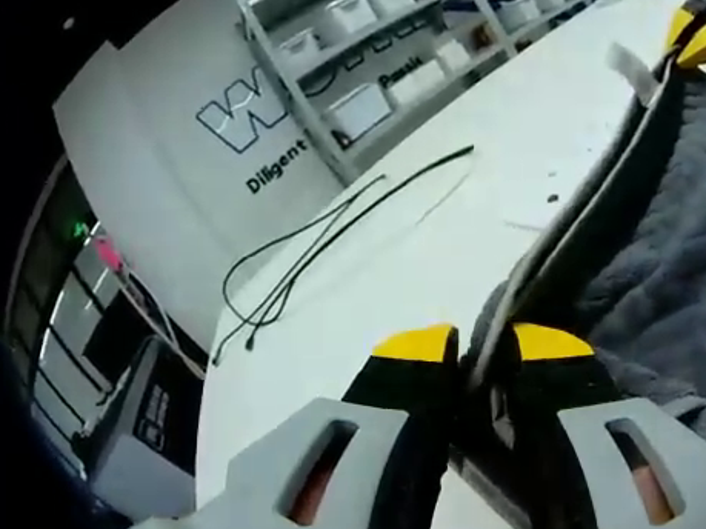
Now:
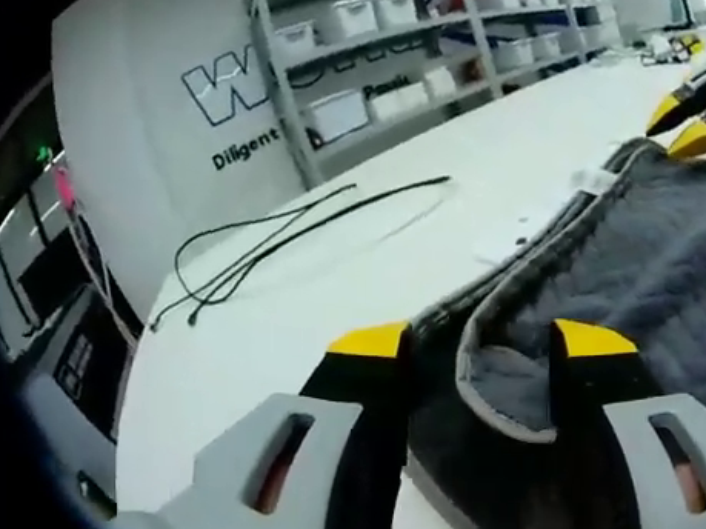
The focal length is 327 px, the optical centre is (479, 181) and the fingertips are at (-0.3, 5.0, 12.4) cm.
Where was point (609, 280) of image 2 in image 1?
[648, 228]
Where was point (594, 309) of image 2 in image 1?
[641, 264]
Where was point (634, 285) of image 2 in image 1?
[676, 228]
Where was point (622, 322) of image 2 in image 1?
[668, 273]
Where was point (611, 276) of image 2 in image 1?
[649, 223]
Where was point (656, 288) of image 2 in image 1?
[700, 227]
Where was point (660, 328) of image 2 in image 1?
out of view
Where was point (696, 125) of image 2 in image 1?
[705, 32]
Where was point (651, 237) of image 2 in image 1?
[687, 171]
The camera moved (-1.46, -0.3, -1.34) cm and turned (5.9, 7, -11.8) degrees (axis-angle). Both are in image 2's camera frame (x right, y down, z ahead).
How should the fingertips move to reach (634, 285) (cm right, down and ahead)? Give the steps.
In image 1: (676, 228)
Lens distortion: too large to triangulate
Depth ~ 16.2 cm
Right of the camera ~ 8.7 cm
Down from the camera ~ 5.8 cm
From the fingertips = (right, down, depth) - fingertips = (8.7, 5.8, 16.2) - (-0.3, 5.0, 12.4) = (9.0, 0.8, 3.8) cm
Between the fingers? no
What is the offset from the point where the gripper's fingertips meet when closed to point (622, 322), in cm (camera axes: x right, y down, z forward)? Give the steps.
In image 1: (668, 273)
Lens distortion: large, but it has little effect on this depth
Without the rotation = (668, 273) rotated by (-5.9, -7, 11.8) degrees = (599, 337)
Shift in x = 599 - 622 = -23 px
Pixels from centre = 599 - 479 = 120 px
Depth = (focal length * move right - pixels from centre * move ahead) / shift = (327 * (-1.46) - 120 * (-1.34)) / (-23) = (-477.42 - (-160.8)) / (-23) = -316.62 / (-23) = 13.8 cm
Right of the camera ~ 7.0 cm
Down from the camera ~ 6.8 cm
From the fingertips = (right, down, depth) - fingertips = (7.0, 6.8, 13.8) - (-0.3, 5.0, 12.4) = (7.3, 1.8, 1.4) cm
Between the fingers? no
